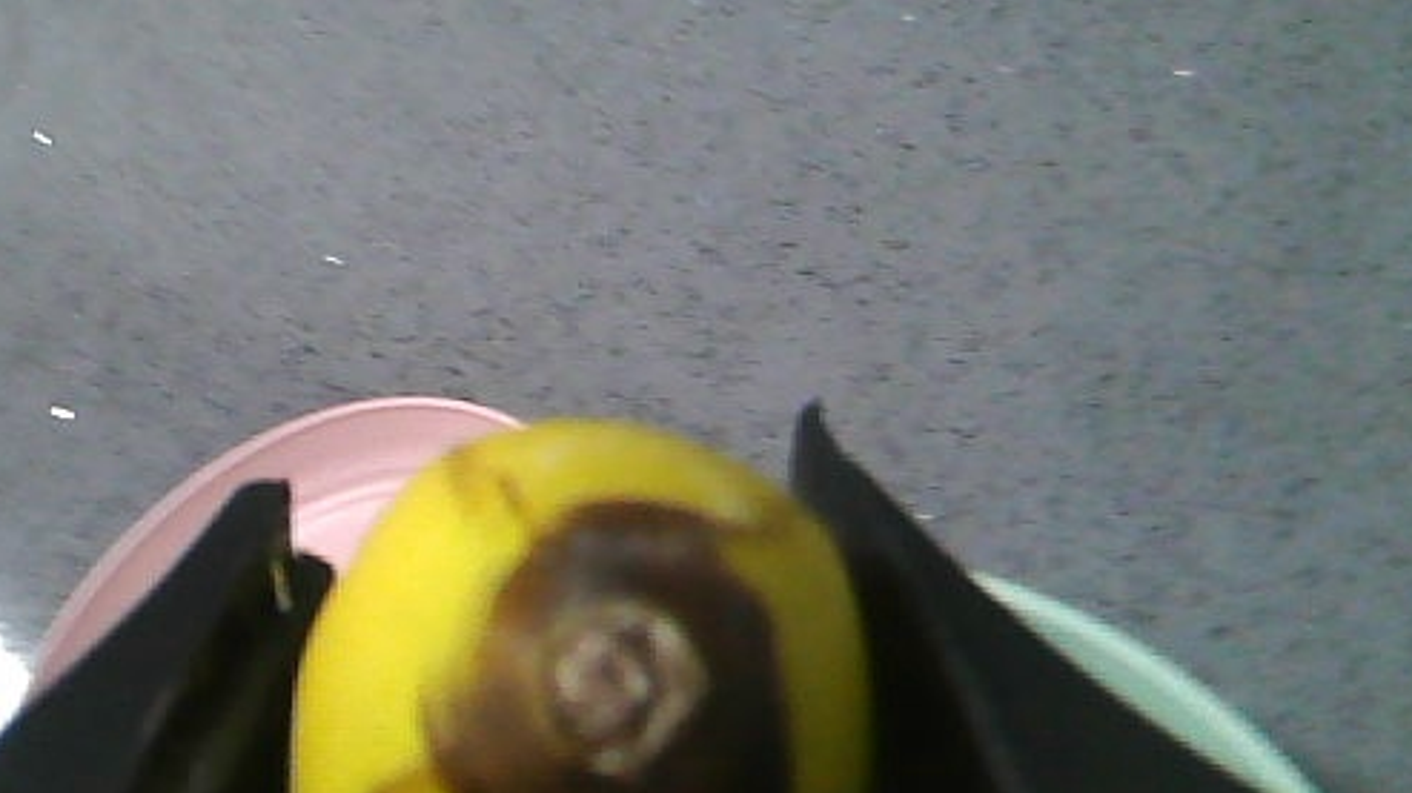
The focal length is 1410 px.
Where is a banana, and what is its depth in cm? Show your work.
Position in the image: (585, 682)
Endpoints: (302, 667), (866, 667)
Span in pixels = 866 - 302 = 564 px
Physical span: about 3.3 cm
Depth = focal length * physical span / span in pixels = 1410 * 3.3 / 564 = 8.2 cm
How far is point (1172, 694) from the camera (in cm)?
23.5
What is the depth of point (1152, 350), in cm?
37.6
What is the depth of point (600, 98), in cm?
53.5
